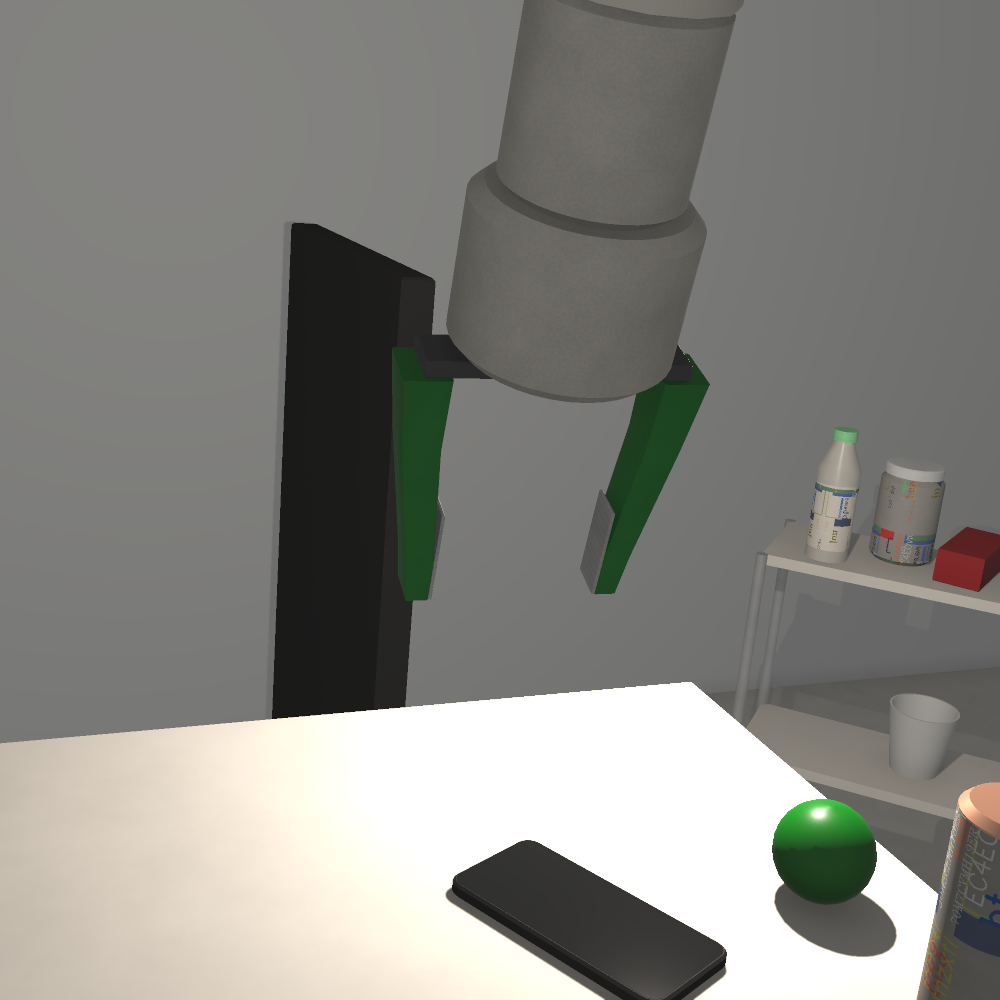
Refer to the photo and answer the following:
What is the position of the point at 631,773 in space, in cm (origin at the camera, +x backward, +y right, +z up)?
(-85.3, 8.6, -17.9)

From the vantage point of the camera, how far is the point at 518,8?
2.574 metres

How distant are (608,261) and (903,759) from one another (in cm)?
147.4

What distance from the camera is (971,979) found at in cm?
57.2

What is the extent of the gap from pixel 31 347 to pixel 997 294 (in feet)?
7.366

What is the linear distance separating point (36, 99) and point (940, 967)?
2209mm

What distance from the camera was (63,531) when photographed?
256.0 centimetres

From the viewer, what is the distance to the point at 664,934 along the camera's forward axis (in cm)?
67.2

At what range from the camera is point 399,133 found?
2.563 m

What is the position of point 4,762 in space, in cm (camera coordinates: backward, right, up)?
(-79.7, -30.3, -16.0)

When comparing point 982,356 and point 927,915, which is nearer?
point 927,915

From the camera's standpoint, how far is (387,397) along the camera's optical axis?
190.3 centimetres

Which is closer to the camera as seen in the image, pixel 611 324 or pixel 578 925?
pixel 611 324

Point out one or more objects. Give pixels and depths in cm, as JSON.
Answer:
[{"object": "ball", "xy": [824, 851], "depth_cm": 69.9}]

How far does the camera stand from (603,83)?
337mm

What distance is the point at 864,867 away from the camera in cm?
70.2

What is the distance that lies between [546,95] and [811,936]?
51.2cm
